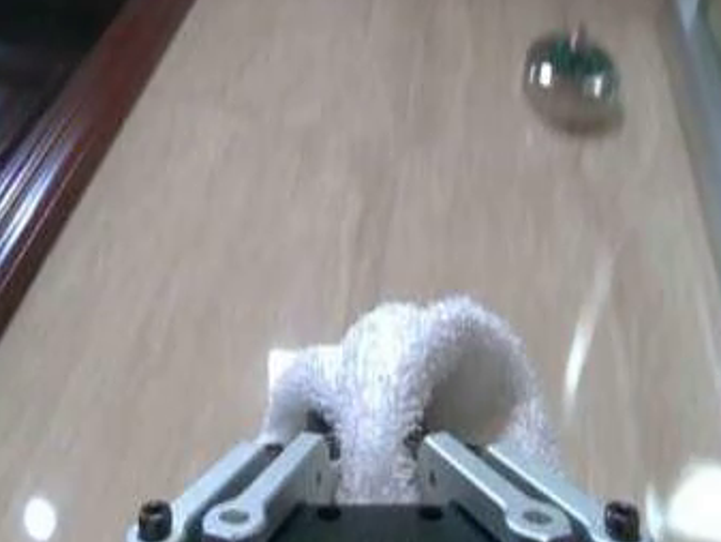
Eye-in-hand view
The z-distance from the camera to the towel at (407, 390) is 174 mm.
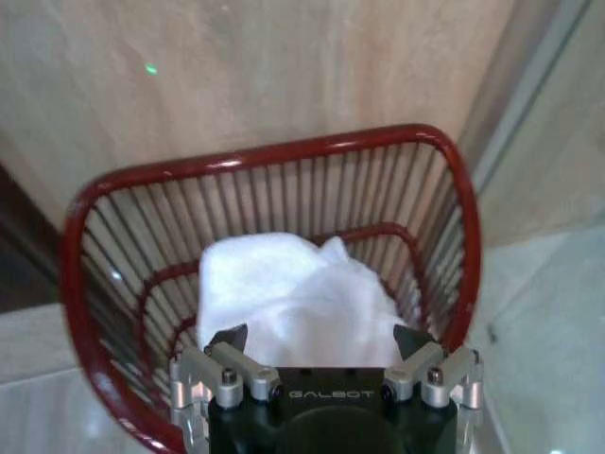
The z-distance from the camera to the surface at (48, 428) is 597 mm.
